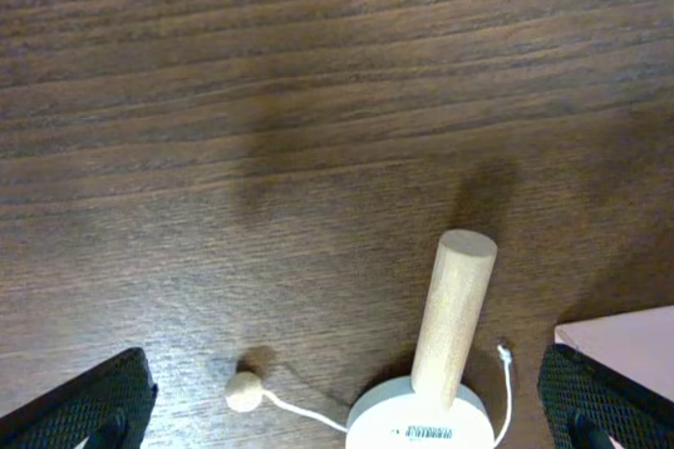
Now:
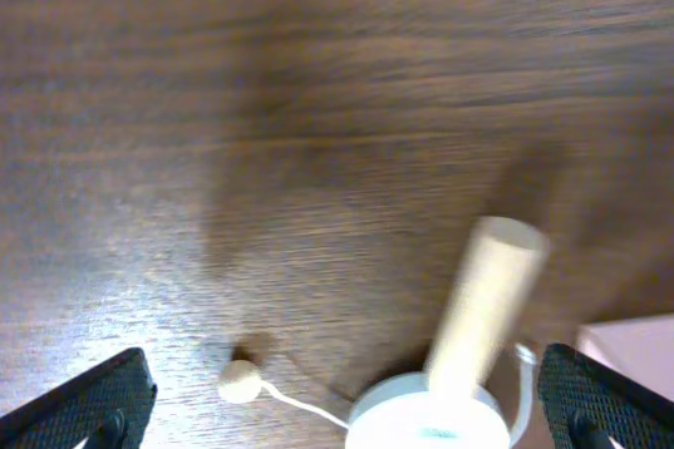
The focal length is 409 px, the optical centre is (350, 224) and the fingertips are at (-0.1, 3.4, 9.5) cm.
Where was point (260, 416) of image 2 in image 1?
[266, 424]
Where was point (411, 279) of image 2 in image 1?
[389, 290]
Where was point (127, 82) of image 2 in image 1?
[134, 137]
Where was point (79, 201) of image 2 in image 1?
[99, 239]
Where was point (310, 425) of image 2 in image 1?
[312, 431]
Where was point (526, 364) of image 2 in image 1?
[506, 363]
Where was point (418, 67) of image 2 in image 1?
[375, 106]
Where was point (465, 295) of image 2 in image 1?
[435, 301]
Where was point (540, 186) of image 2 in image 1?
[494, 200]
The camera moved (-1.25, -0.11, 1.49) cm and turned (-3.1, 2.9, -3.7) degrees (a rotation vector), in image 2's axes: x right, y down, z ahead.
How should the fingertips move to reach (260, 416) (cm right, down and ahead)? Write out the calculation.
In image 1: (266, 424)
Lens distortion: small
Without the rotation = (266, 424) rotated by (3.1, -2.9, 3.7) degrees = (235, 393)
Disparity in x = 235 - 260 = -25 px
Pixels from centre = 235 - 350 = -115 px
Depth = (focal length * move right - pixels from centre * move ahead) / disparity = (409 * (-1.25) - (-115) * 1.49) / (-25) = (-511.25 - (-171.35)) / (-25) = -339.9 / (-25) = 13.6 cm
Right of the camera = (x - centre x) * depth / focal length = (260 - 350) * 13.6 / 409 = -3.0 cm
Down from the camera = (y - centre y) * depth / focal length = (416 - 224) * 13.6 / 409 = 6.4 cm
From the fingertips = (right, down, depth) - fingertips = (-3.0, 6.4, 13.6) - (-0.1, 3.4, 9.5) = (-2.9, 3.0, 4.1) cm
Between the fingers? no
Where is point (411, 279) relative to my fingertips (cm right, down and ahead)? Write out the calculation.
In image 1: (389, 290)
Lens distortion: small
Without the rotation = (389, 290) rotated by (3.1, -2.9, 3.7) degrees = (364, 269)
Disparity in x = 364 - 411 = -47 px
Pixels from centre = 364 - 350 = 14 px
Depth = (focal length * move right - pixels from centre * move ahead) / disparity = (409 * (-1.25) - 14 * 1.49) / (-47) = (-511.25 - 20.86) / (-47) = -532.11 / (-47) = 11.3 cm
Right of the camera = (x - centre x) * depth / focal length = (411 - 350) * 11.3 / 409 = 1.7 cm
Down from the camera = (y - centre y) * depth / focal length = (279 - 224) * 11.3 / 409 = 1.5 cm
From the fingertips = (right, down, depth) - fingertips = (1.7, 1.5, 11.3) - (-0.1, 3.4, 9.5) = (1.8, -1.9, 1.8) cm
Between the fingers? no
